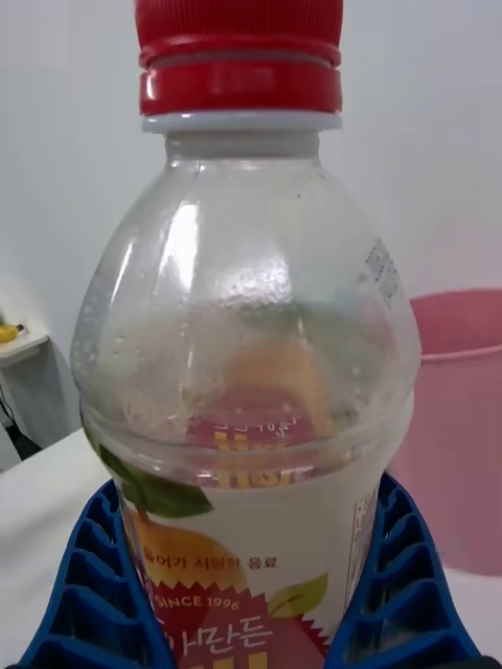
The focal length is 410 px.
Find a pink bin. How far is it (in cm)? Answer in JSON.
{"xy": [452, 454], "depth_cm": 33.6}
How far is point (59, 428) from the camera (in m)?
1.900
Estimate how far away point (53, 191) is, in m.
0.995
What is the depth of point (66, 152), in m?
0.877
